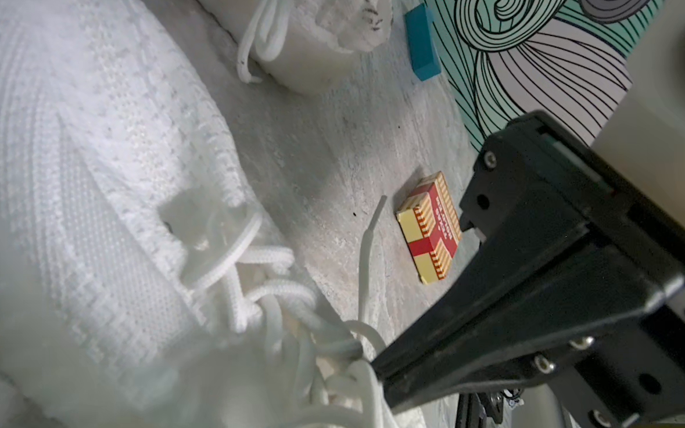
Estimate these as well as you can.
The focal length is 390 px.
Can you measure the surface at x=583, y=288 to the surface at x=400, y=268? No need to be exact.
203 mm

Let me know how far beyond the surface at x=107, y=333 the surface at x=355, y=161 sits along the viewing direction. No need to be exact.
198 mm

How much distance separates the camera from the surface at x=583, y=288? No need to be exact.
114 mm

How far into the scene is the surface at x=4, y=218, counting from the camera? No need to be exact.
90 mm

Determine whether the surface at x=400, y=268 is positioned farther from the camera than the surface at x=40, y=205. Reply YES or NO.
YES

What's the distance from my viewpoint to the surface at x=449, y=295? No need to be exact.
125 mm

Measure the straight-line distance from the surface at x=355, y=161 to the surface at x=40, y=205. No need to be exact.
221 mm

